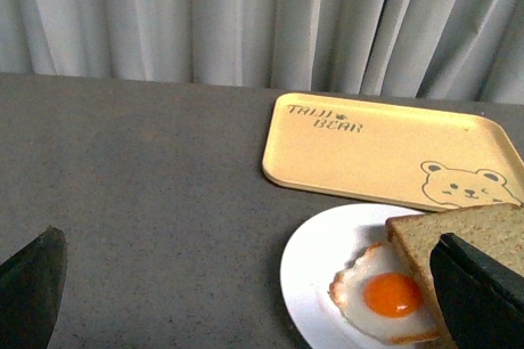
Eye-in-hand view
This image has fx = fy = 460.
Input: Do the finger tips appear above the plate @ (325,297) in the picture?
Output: yes
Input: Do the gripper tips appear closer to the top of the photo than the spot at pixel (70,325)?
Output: yes
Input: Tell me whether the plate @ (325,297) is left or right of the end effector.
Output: right
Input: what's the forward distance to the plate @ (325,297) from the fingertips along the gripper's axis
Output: 189 millimetres
